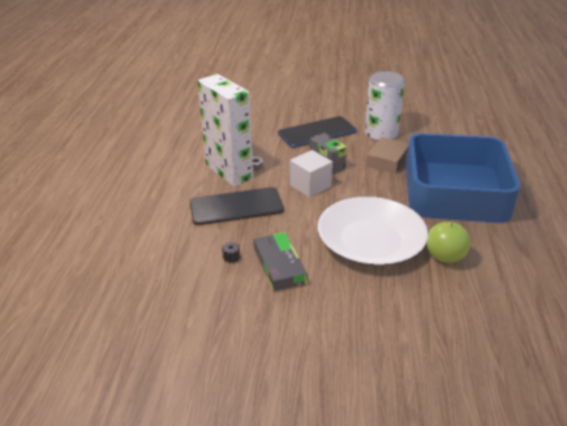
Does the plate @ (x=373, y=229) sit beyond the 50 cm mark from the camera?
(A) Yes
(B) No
(A)
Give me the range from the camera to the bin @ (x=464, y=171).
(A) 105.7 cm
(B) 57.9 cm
(A)
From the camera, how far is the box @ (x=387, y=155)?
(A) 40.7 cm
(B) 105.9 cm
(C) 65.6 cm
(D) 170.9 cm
(B)
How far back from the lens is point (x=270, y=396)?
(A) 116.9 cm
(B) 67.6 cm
(B)
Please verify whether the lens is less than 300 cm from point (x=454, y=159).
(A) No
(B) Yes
(B)
